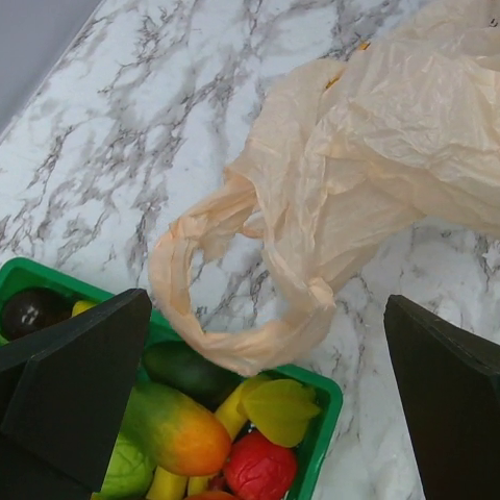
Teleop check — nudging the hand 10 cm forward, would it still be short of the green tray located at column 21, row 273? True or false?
true
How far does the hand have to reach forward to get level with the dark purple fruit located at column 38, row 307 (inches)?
About 6 in along the axis.
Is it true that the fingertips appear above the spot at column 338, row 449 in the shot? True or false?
True.
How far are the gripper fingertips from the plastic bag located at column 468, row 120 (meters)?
0.10 m from the fingertips.
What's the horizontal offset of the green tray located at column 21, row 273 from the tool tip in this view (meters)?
Maybe 0.27 m left.
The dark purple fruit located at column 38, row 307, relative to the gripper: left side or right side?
Left, judging by the image.
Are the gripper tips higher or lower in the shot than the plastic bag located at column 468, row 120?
In the shot, the gripper tips appear lower than the plastic bag located at column 468, row 120.
